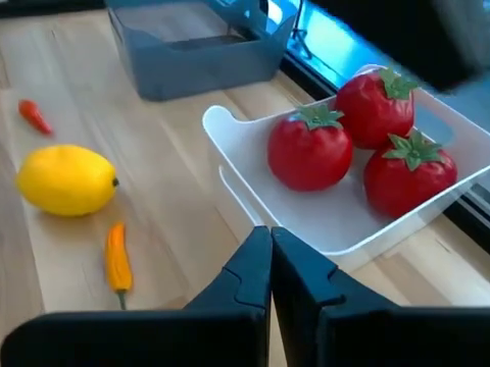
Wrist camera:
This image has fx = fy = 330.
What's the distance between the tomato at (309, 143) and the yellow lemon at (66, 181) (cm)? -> Approximately 17.7 cm
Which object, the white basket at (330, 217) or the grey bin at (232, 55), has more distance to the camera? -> The grey bin
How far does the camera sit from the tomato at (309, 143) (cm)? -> Approximately 24.8 cm
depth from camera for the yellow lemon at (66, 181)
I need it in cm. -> Approximately 23.2 cm
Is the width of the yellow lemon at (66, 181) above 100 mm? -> No
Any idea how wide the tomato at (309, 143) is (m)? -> Approximately 0.066 m
